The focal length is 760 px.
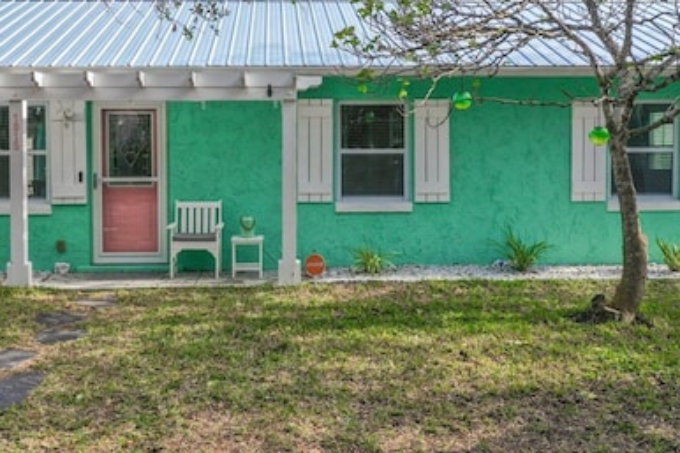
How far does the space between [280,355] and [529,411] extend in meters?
1.99

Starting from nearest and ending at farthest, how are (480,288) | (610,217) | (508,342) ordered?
(508,342), (480,288), (610,217)

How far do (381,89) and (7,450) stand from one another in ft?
20.9

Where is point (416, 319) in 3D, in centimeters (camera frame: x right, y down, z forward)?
(69, 84, 705)

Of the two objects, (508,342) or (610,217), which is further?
(610,217)

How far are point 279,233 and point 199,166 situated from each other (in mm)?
1323

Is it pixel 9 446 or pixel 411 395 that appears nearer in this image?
pixel 9 446

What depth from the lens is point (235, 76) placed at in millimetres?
8225

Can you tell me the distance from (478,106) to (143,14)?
512 cm

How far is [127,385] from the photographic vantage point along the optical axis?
5.21 meters

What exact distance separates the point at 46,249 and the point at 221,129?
266cm

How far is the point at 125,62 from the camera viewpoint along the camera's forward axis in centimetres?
879

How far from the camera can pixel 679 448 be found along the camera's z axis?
425 centimetres

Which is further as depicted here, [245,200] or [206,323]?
[245,200]

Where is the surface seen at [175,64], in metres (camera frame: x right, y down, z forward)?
(-1.93, -1.90, 8.75)

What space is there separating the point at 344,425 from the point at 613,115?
3992 mm

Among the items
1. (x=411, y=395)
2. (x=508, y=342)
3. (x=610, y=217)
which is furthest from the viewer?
(x=610, y=217)

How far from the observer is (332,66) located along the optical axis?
28.7ft

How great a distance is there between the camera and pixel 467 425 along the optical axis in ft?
14.9

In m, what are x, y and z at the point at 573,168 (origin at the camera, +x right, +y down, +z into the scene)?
(2.96, -0.75, 9.78)

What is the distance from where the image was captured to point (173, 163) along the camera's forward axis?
955 cm

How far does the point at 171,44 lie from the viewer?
9.57m

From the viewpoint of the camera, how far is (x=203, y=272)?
958 centimetres
